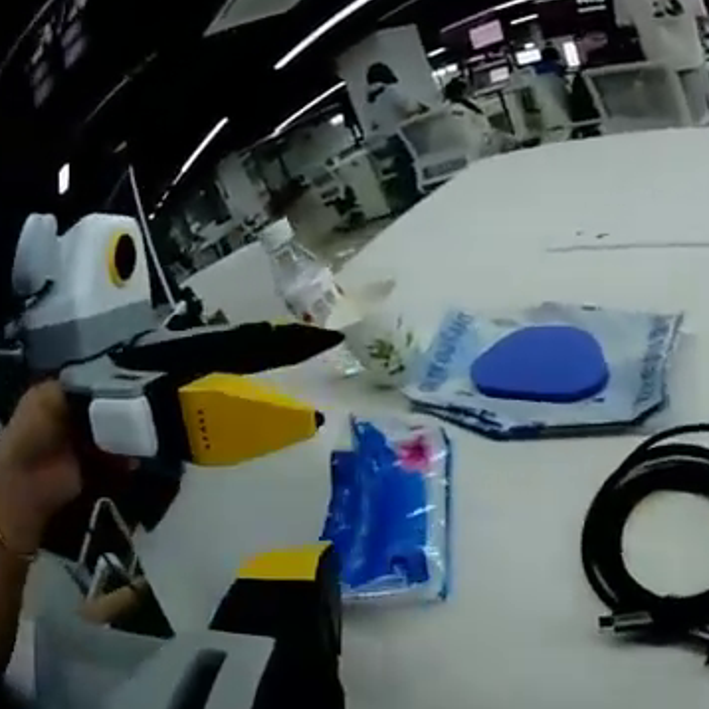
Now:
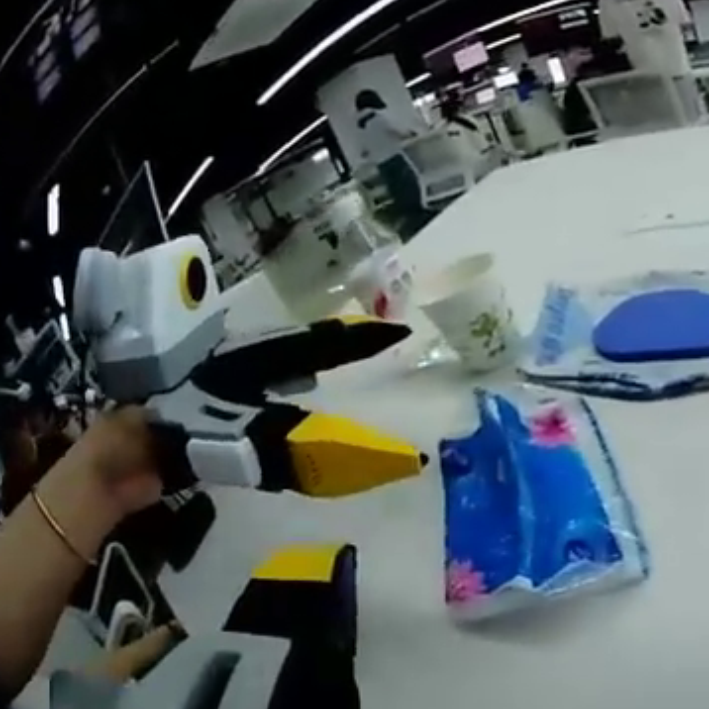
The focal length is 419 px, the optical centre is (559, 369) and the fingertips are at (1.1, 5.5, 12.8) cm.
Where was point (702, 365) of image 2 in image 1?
[555, 411]
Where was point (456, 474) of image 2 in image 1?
[340, 483]
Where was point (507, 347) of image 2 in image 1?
[406, 368]
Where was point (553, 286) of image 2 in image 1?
[453, 311]
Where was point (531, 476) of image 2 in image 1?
[378, 496]
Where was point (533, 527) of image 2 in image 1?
[364, 540]
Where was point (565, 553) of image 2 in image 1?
[390, 565]
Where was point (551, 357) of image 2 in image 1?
[433, 384]
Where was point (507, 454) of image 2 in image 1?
[358, 476]
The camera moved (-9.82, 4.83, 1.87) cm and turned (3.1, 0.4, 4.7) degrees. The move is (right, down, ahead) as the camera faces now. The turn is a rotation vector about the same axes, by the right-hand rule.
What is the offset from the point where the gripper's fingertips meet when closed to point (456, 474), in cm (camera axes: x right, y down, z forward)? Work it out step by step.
Match in image 1: (340, 483)
Lens distortion: too large to triangulate
Estimated depth ≈ 26.1 cm
Right of the camera ≈ -6.7 cm
Down from the camera ≈ 6.8 cm
From the fingertips = (right, down, depth) - fingertips = (-6.7, 6.8, 26.1) - (1.1, 5.5, 12.8) = (-7.8, 1.3, 13.3) cm
Between the fingers? no
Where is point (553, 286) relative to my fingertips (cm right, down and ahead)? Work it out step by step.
Match in image 1: (453, 311)
Lens distortion: small
Corrected for the turn = (453, 311) rotated by (-3.1, -0.4, -4.7) degrees = (447, 343)
Shift in x = 447 - 553 = -106 px
Pixels from centre = 447 - 559 = -112 px
Depth = (focal length × move right - pixels from centre × move ahead) / shift = (419 × (-9.82) - (-112) × 1.87) / (-106) = (-4114.58 - (-209.44)) / (-106) = -3905.14 / (-106) = 36.8 cm
Right of the camera = (x - centre x) × depth / focal length = (553 - 559) × 36.8 / 419 = -0.5 cm
Down from the camera = (y - centre y) × depth / focal length = (286 - 369) × 36.8 / 419 = -7.3 cm
From the fingertips = (right, down, depth) - fingertips = (-0.5, -7.3, 36.8) - (1.1, 5.5, 12.8) = (-1.6, -12.8, 24.0) cm
Between the fingers? no
